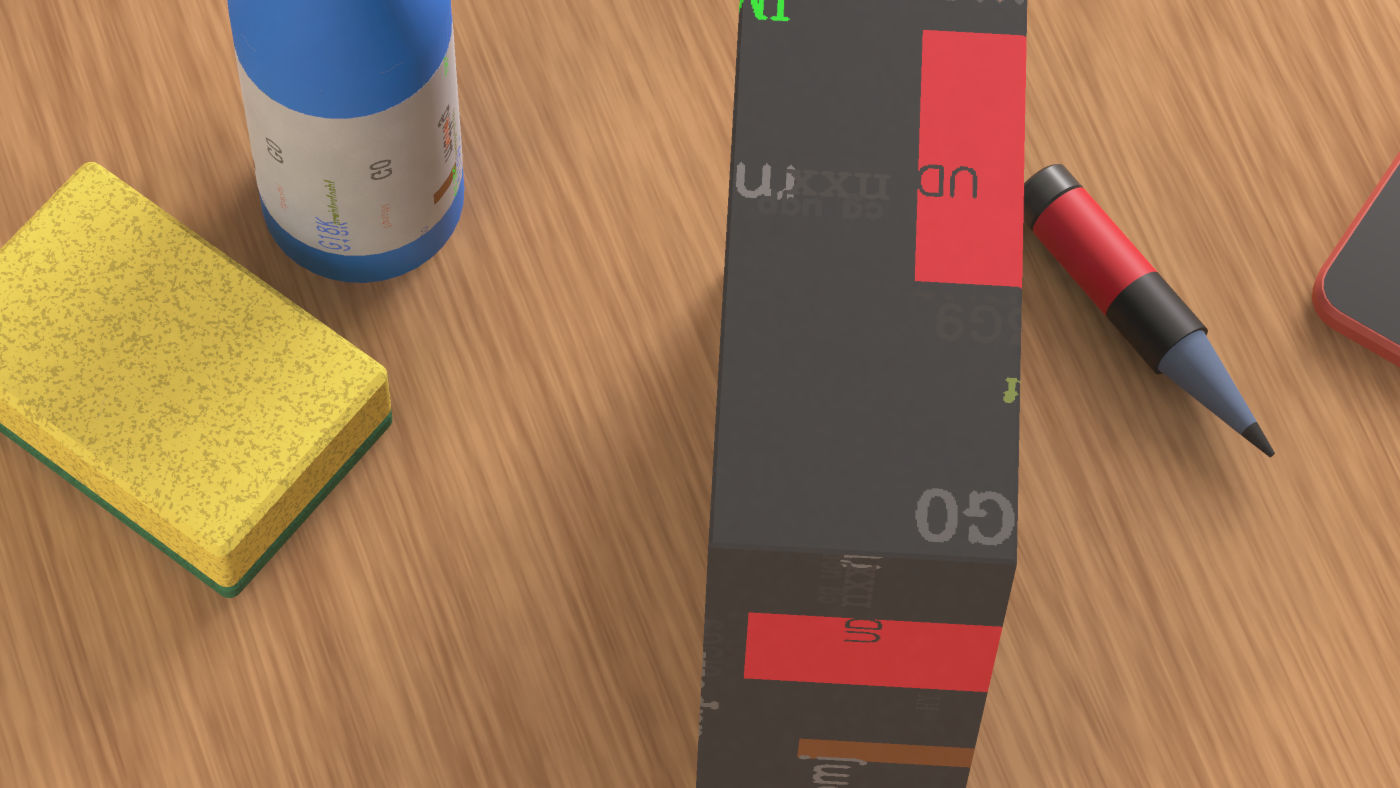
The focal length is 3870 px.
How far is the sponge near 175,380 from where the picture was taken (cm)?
95.8 centimeters
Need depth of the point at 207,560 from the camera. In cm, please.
94.6 centimeters
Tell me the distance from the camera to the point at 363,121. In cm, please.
93.0 centimeters
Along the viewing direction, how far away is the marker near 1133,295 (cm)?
98.7 centimeters
